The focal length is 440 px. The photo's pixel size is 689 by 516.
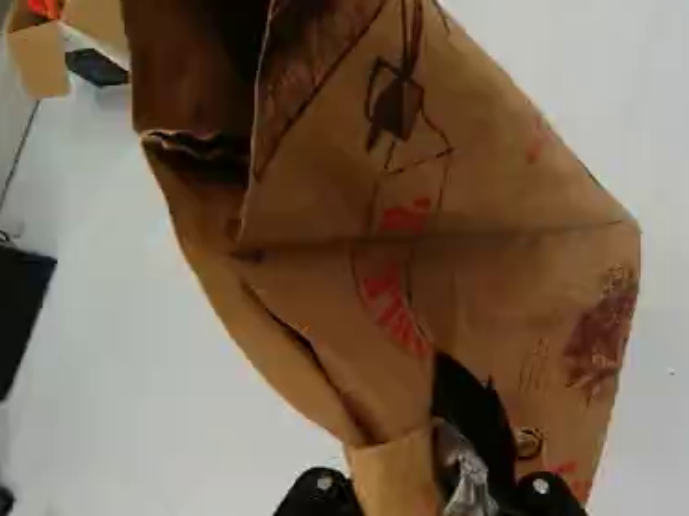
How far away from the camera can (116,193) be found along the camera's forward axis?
167.3cm

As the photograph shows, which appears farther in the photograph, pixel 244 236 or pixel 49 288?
pixel 49 288

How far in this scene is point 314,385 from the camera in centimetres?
14.4

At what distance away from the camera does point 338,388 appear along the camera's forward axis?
0.14m

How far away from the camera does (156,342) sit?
1.37m

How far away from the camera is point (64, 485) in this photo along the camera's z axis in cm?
141.9

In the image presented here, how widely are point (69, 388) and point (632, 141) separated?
1702 millimetres

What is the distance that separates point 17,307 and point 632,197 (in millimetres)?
1856

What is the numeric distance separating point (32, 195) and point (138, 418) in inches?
43.37

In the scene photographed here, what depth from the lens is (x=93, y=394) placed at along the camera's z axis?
1.46m

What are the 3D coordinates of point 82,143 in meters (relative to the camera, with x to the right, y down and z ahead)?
(-0.927, -0.409, 1.869)

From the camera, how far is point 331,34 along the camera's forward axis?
0.438 ft

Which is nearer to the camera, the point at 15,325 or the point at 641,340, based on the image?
the point at 641,340

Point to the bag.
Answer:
(433, 231)

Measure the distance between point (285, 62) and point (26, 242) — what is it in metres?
2.08

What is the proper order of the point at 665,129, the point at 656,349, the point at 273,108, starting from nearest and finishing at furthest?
the point at 273,108 < the point at 656,349 < the point at 665,129

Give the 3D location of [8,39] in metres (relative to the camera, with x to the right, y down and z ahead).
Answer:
(-0.932, -0.612, 1.505)

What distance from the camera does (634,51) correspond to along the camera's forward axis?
0.87 m
